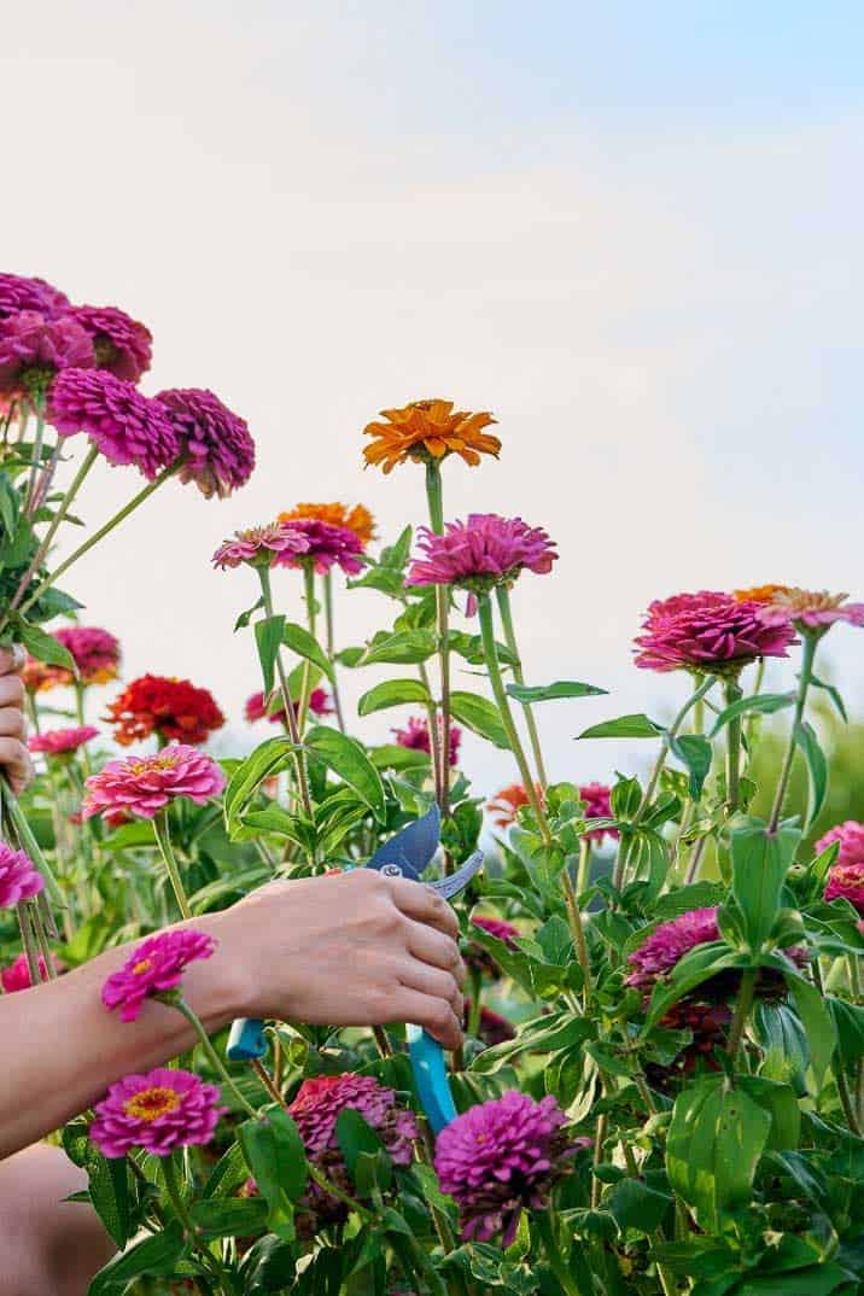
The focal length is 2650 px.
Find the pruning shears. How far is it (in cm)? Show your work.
Pixel: (421, 1044)
Edges: (435, 805), (435, 1132)
Apparent span = 1132 - 805 = 327 px
True span ≈ 17.6 cm
Depth = focal length × true span / apparent span = 2650 × 17.6 / 327 = 142.6 cm
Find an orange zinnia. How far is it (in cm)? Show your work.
Pixel: (428, 435)
Edges: (365, 435), (496, 437)
Apparent span = √((496 - 365)² + (437 - 435)²) = 131 px
True span ≈ 7.9 cm
Depth = focal length × true span / apparent span = 2650 × 7.9 / 131 = 159.8 cm
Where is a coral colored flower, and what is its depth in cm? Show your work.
Pixel: (708, 634)
Edges: (636, 637), (793, 631)
Apparent span = √((793 - 636)² + (637 - 631)²) = 157 px
True span ≈ 8.5 cm
Depth = focal length × true span / apparent span = 2650 × 8.5 / 157 = 143.5 cm
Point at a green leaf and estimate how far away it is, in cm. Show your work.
Pixel: (553, 690)
Edges: (508, 693), (607, 689)
Apparent span = √((607 - 508)² + (693 - 689)²) = 99 px
True span ≈ 5.4 cm
Depth = focal length × true span / apparent span = 2650 × 5.4 / 99 = 144.5 cm
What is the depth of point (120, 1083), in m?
1.314
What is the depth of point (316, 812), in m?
1.626
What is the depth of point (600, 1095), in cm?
144.2
